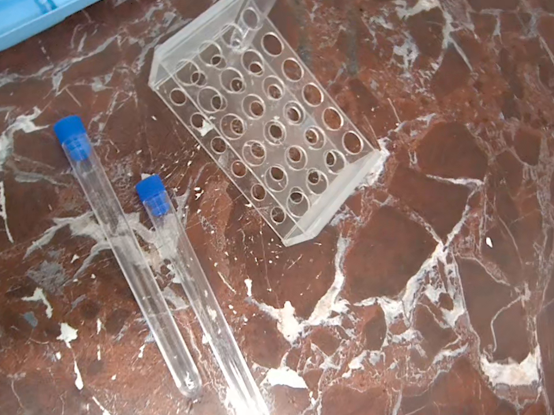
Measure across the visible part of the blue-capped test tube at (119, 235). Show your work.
Actual span ~ 16.6 cm
Edges: (64, 118), (195, 397)
Span in the image = sqrt((195 - 64)**2 + (397 - 118)**2) = 308 px
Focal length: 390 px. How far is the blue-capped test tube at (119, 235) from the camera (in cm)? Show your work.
Distance from the camera = focal length * actual span / span in the image = 390 * 16.6 / 308 = 21.0 cm
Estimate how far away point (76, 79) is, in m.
0.234
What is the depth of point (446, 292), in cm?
29.1
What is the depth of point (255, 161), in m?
0.258
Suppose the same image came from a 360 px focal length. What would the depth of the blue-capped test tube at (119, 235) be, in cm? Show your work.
Distance from the camera = focal length * actual span / span in the image = 360 * 16.6 / 308 = 19.4 cm
